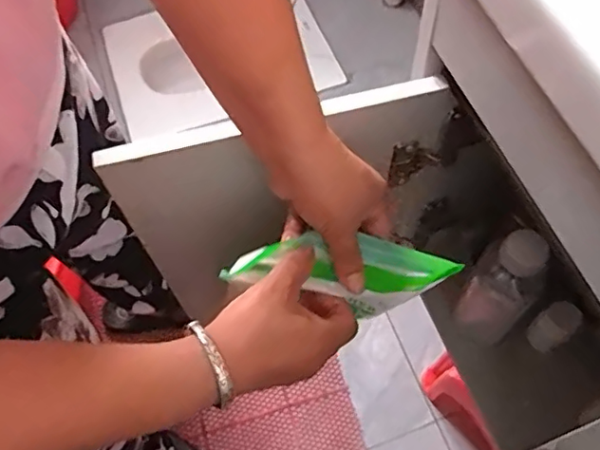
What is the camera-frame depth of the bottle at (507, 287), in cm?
57.5
